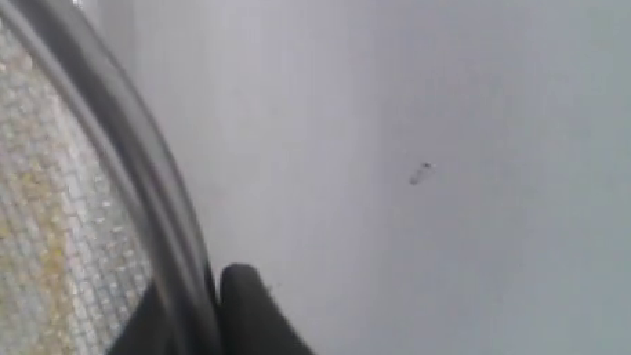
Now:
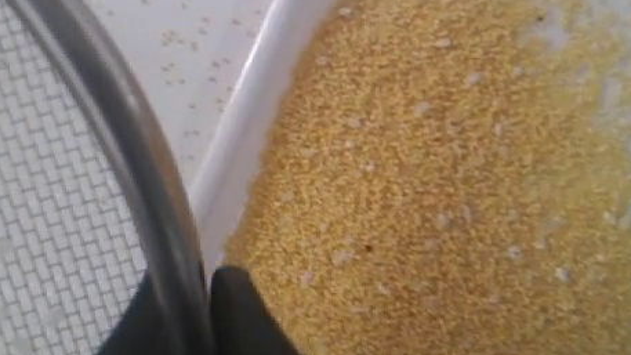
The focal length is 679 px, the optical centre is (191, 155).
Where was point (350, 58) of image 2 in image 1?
out of view
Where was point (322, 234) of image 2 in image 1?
out of view
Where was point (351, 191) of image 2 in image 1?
out of view
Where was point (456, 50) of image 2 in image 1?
out of view
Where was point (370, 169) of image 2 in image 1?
out of view
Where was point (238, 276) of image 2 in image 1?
on the gripper
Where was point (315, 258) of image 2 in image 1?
out of view
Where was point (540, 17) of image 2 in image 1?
out of view
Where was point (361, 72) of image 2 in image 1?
out of view
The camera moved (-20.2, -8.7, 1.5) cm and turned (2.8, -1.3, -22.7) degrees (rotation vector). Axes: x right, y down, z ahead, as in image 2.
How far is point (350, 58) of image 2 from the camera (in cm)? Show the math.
Same point in image 1: out of view, so can't triangulate
Depth by eye ≈ 21.3 cm
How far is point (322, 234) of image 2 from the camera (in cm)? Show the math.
Same point in image 1: out of view, so can't triangulate
Depth by eye ≈ 21.6 cm
